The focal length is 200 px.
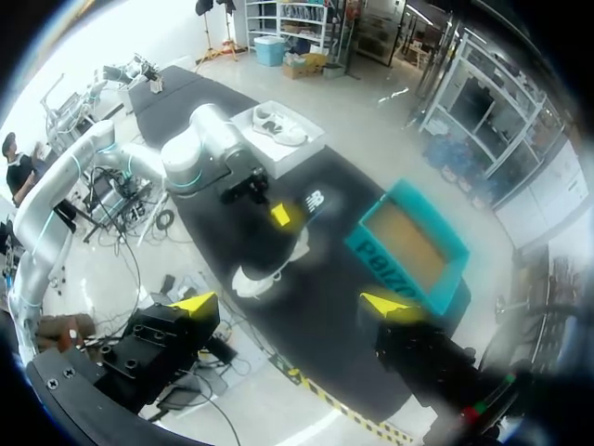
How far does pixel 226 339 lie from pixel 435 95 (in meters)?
3.49

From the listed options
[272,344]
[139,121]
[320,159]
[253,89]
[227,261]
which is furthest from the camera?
[253,89]

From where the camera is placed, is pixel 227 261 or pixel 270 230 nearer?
pixel 270 230

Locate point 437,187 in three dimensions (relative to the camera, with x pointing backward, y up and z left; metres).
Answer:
(-1.782, 0.442, -1.708)

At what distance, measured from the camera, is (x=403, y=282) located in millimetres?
496

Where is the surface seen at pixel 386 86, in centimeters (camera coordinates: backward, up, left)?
(-273.2, 265.2, -183.5)

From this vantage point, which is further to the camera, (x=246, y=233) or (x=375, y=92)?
(x=375, y=92)

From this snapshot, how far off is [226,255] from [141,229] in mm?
1440

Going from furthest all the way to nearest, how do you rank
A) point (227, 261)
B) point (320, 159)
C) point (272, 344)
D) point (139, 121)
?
point (139, 121)
point (320, 159)
point (227, 261)
point (272, 344)

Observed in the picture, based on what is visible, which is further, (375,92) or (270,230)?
(375,92)

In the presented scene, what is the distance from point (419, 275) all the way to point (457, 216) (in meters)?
1.76

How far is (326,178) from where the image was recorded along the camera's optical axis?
768 mm

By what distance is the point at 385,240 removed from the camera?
66.1 cm

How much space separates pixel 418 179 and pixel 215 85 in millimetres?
2175

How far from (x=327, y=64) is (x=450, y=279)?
3567 mm

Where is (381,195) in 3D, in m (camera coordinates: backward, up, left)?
(-0.745, 0.123, -0.377)

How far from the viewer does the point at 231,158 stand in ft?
1.27

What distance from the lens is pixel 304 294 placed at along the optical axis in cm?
58.8

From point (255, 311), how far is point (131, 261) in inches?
61.18

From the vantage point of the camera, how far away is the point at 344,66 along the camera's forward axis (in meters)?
2.60

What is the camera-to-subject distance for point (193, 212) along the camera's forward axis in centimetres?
69.3

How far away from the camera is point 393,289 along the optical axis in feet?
1.83

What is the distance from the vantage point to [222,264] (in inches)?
24.35
